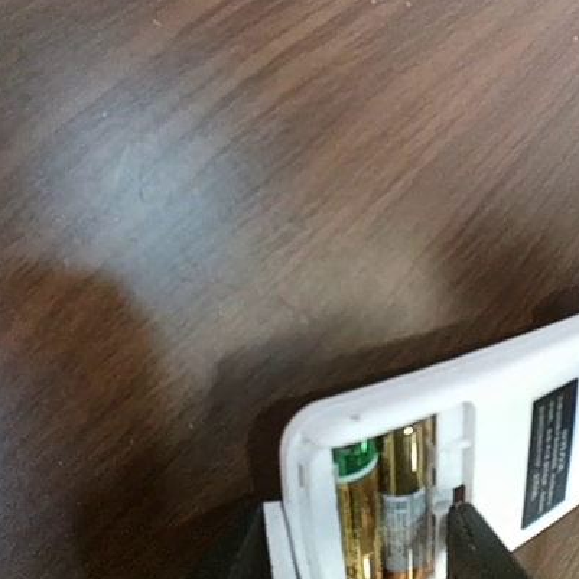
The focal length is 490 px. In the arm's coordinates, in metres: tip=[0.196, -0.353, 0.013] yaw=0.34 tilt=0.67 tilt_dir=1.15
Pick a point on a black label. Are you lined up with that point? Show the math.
Black label: at (553, 410)
Going straight down, the gripper lands at: (358, 526)
Error right in the image ≈ 0.040 m
Error up in the image ≈ 0.023 m
Image right, in the arm's axes = (cos(yaw), sin(yaw)) = (cos(0.34), sin(0.34)) = (0.943, 0.333)
Image up, in the arm's axes = (-sin(yaw), cos(yaw)) = (-0.333, 0.943)
Move = error right × image right + error up × image up = 0.040 × (0.943, 0.333) + 0.023 × (-0.333, 0.943) = (0.030, 0.035) m
Target = tip + move = (0.196, -0.353) + (0.030, 0.035) = (0.226, -0.318) m
Distance to move = √(0.030² + 0.035²) = 0.046 m
Lined up (within 0.02 m)? 0.046 ≥ 0.02, so no
